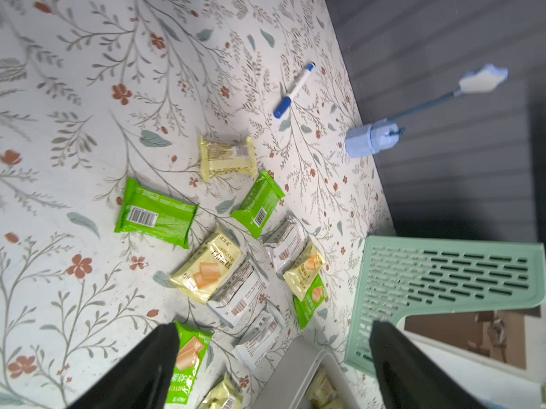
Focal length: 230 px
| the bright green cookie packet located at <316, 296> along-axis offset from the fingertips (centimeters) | 22.8 |
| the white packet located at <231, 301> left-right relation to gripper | left |
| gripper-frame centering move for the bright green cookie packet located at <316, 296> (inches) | right by 3.1; down by 9.0 |
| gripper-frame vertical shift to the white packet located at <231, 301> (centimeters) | down by 14.9 |
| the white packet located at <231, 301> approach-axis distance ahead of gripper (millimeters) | 147 |
